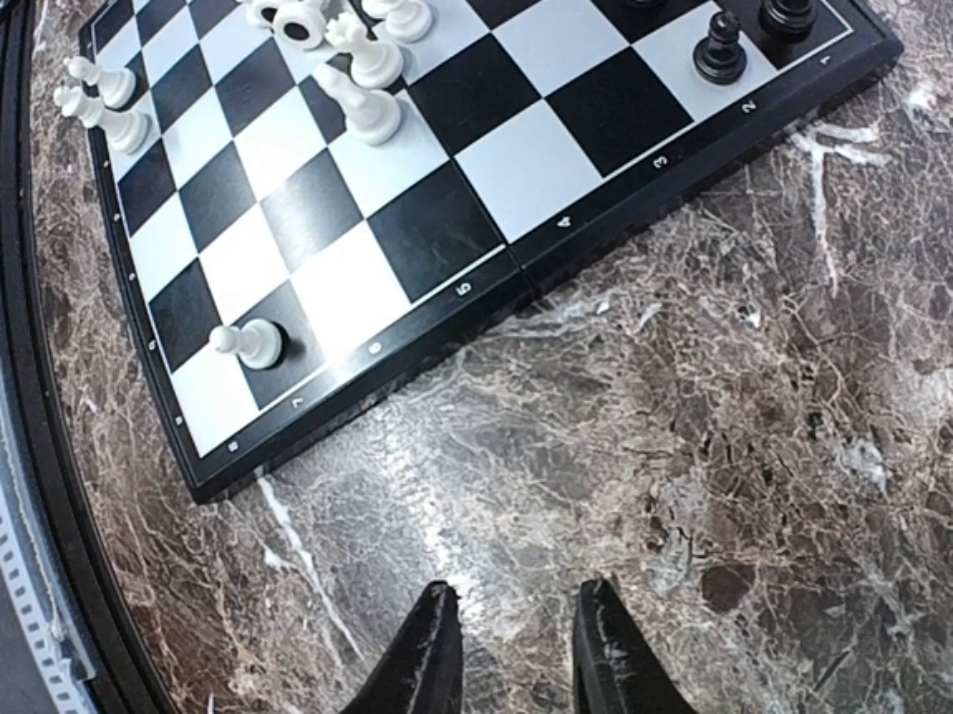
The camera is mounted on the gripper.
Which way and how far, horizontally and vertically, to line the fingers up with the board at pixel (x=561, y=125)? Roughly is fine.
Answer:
Right 1 cm / up 7 cm
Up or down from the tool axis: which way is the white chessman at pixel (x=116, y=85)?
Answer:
Up
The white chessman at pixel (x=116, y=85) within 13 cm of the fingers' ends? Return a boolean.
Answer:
False
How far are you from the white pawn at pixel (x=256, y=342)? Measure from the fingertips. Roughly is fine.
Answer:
11 cm
